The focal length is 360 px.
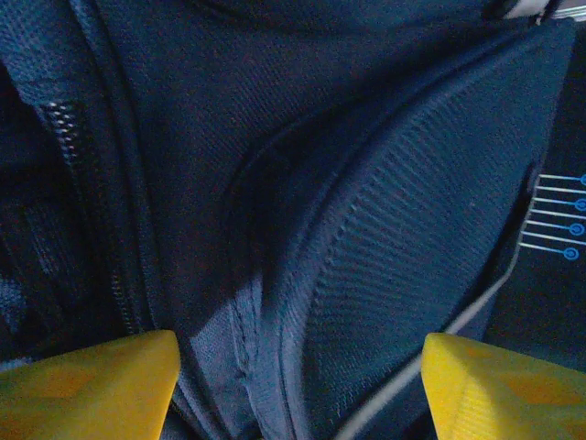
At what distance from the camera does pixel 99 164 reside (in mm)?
73

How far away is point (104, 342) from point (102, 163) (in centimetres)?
4.4

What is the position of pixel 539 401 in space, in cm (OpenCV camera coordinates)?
(4.8, 3.6, 6.9)

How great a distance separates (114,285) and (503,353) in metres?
0.090

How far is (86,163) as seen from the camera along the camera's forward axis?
72 millimetres

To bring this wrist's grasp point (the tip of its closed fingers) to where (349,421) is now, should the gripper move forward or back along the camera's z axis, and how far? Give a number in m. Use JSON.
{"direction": "forward", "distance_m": 0.036}

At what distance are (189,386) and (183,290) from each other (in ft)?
0.107

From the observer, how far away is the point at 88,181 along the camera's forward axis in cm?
7.4

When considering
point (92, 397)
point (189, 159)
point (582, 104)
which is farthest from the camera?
point (582, 104)

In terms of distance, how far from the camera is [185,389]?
0.107 metres

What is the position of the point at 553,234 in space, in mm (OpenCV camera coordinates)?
(398, 22, 538)

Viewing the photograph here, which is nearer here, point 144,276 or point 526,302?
point 144,276

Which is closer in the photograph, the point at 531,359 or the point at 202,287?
the point at 531,359

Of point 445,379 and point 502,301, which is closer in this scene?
point 445,379

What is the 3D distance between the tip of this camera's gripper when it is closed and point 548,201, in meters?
0.603

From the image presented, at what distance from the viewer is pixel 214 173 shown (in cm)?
9.4

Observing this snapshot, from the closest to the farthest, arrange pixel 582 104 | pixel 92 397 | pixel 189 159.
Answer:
1. pixel 92 397
2. pixel 189 159
3. pixel 582 104

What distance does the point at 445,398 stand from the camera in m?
0.079

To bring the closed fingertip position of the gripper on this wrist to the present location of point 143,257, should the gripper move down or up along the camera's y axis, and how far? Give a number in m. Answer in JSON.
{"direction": "up", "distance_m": 0.025}

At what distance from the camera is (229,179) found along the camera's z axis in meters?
0.097

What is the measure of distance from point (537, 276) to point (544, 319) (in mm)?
65

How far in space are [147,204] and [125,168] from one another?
0.010 m

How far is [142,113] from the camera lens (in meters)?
0.078

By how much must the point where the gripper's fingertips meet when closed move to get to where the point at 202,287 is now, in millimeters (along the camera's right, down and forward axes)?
(-27, -15, 8)

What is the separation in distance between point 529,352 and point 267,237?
0.620m

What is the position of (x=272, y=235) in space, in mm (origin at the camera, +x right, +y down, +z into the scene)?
(-6, 4, 99)

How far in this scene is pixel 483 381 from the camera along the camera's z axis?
6.6 centimetres
